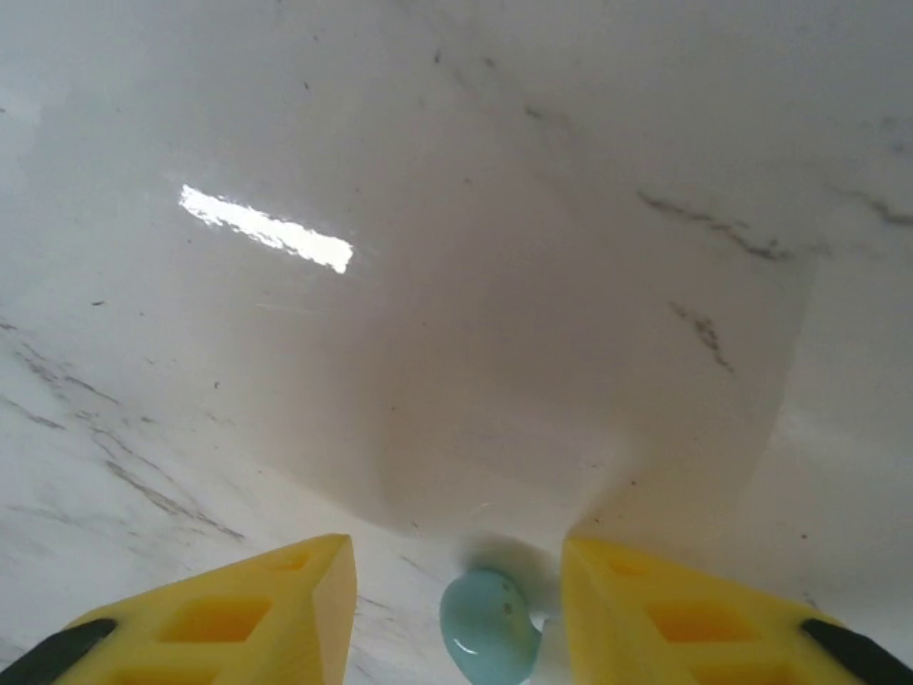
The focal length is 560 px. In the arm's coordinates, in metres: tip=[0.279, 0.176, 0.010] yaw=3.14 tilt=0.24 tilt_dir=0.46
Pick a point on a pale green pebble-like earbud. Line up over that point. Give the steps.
Pale green pebble-like earbud: pixel (490, 634)
Where the gripper would land: (463, 544)
Offset right in the image ≈ 0.006 m
Offset up in the image ≈ -0.009 m
Image right, in the arm's axes = (cos(yaw), sin(yaw)) = (cos(3.14), sin(3.14)) = (-1.000, 0.002)
Image up, in the arm's axes = (-sin(yaw), cos(yaw)) = (-0.002, -1.000)
Move = offset right × image right + offset up × image up = 0.006 × (-1.000, 0.002) + (-0.009) × (-0.002, -1.000) = (-0.006, 0.009) m
New position = tip + move = (0.279, 0.176) + (-0.006, 0.009) = (0.273, 0.185) m
Distance to move = √((-0.006)² + 0.009²) = 0.011 m
Already lined up (within 0.02 m)? 0.011 < 0.02, so yes
